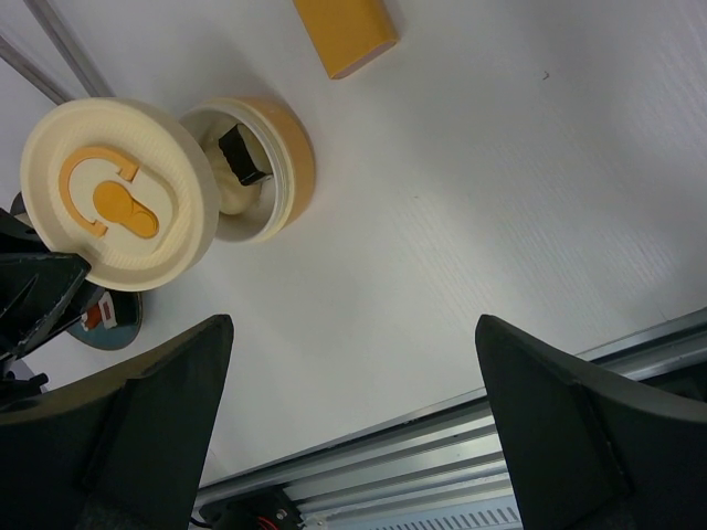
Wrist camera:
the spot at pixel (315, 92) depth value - 34 centimetres
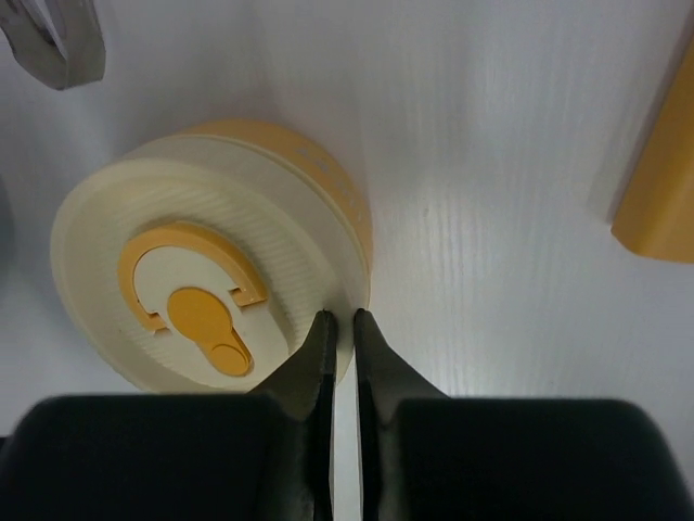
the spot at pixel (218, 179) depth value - 13 centimetres
